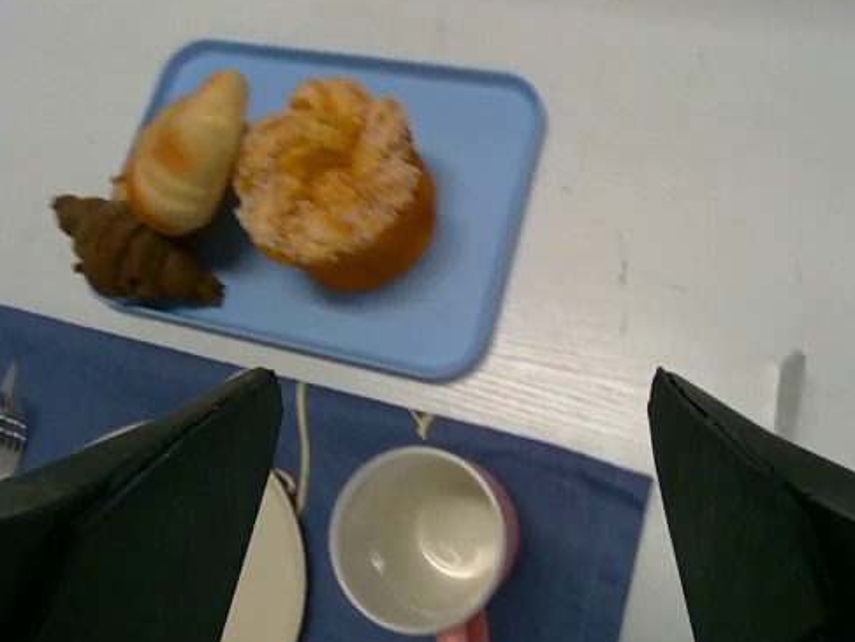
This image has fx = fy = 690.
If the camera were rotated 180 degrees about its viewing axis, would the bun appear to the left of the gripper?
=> no
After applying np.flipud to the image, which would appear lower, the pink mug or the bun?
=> the bun
